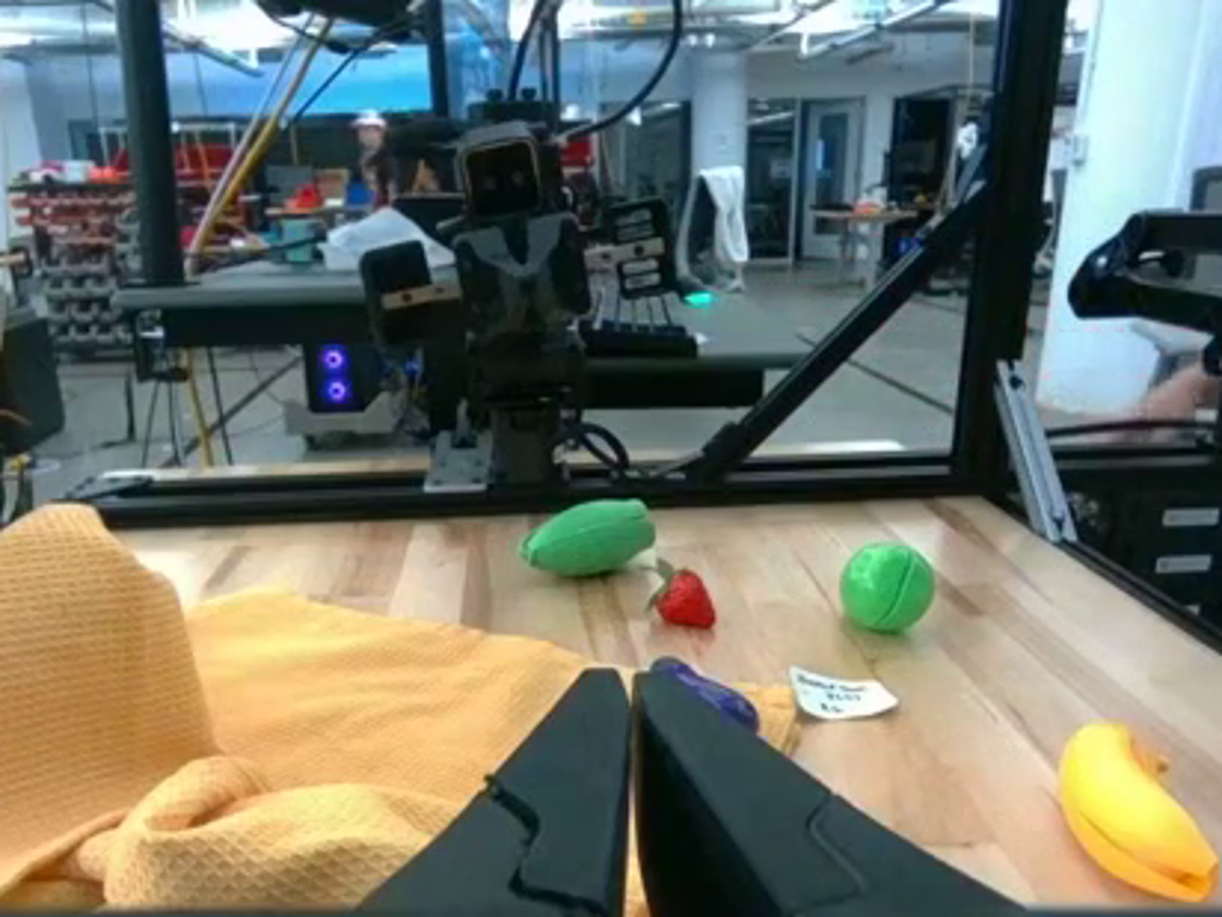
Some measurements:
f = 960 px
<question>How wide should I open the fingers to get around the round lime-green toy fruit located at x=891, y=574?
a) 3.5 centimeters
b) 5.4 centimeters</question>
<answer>b</answer>
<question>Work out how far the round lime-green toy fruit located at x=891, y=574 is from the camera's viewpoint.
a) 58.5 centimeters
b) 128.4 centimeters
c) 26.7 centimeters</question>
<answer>a</answer>
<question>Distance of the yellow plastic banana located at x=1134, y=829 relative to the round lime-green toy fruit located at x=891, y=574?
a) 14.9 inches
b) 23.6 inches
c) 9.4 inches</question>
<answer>c</answer>
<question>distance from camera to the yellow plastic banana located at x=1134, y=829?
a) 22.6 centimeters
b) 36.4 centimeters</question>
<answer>b</answer>
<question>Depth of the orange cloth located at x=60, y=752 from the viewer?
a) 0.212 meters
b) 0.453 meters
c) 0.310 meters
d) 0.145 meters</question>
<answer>c</answer>
